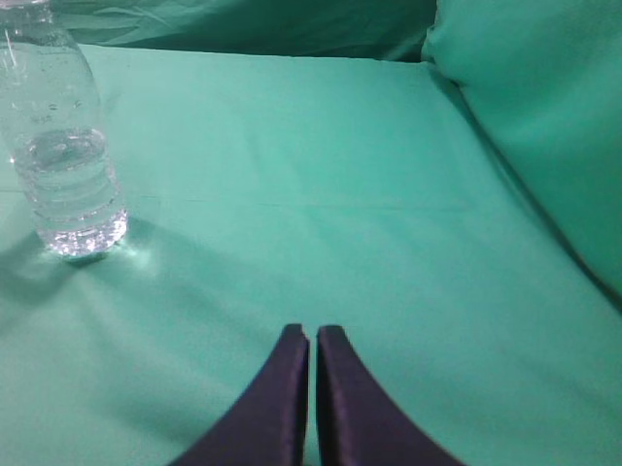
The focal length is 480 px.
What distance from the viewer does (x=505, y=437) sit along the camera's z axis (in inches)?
9.50

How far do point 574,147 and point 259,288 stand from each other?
0.245 metres

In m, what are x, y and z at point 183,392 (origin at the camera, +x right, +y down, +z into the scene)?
(-0.069, 0.094, 0.253)

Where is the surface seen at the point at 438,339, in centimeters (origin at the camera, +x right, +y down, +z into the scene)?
(7.5, 7.4, 28.7)

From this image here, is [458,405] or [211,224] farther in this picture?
[211,224]

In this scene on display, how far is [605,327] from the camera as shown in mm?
298

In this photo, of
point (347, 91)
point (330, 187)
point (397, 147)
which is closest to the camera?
point (330, 187)

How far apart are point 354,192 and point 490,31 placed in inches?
8.41

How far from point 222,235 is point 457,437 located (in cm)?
20.4

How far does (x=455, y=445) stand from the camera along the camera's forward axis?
0.237 m

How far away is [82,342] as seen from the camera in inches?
10.89

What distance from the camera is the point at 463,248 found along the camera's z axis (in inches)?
13.89

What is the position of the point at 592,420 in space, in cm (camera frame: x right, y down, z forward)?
(14.5, 10.7, 24.9)

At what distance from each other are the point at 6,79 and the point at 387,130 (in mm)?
339

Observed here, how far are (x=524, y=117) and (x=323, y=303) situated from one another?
9.72 inches

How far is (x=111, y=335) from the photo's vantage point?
0.921 feet

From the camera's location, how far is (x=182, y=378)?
26.0cm

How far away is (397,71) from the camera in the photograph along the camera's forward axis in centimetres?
62.1

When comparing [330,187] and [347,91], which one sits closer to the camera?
[330,187]

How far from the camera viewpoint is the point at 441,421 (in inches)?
9.72

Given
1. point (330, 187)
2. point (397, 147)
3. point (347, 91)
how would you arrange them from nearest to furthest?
point (330, 187)
point (397, 147)
point (347, 91)

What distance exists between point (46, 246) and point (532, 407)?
0.325 m
